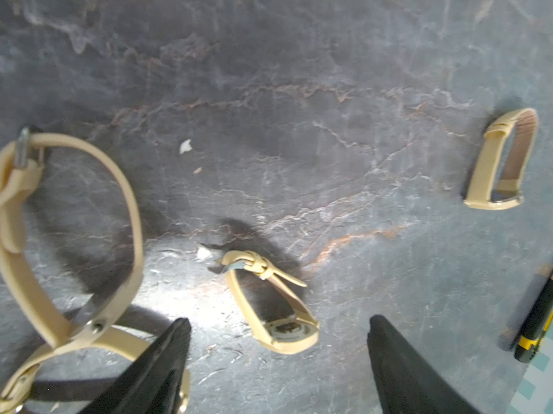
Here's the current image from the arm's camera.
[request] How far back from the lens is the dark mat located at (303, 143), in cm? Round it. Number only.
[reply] 14
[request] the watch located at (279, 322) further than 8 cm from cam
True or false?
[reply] true
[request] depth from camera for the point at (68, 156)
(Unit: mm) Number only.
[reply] 98
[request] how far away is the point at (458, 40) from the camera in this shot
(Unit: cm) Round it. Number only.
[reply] 16
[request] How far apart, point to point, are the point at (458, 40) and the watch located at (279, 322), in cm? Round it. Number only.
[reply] 23
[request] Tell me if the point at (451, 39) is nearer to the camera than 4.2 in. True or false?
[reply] false
